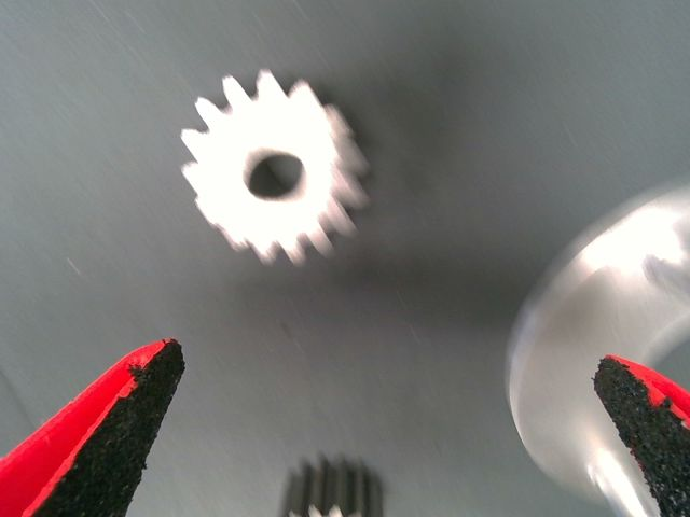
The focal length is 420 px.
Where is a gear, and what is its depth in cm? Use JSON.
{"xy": [264, 126], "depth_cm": 11.1}
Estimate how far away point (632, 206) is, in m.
0.125
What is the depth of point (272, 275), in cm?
13.7
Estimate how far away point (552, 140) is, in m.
0.118
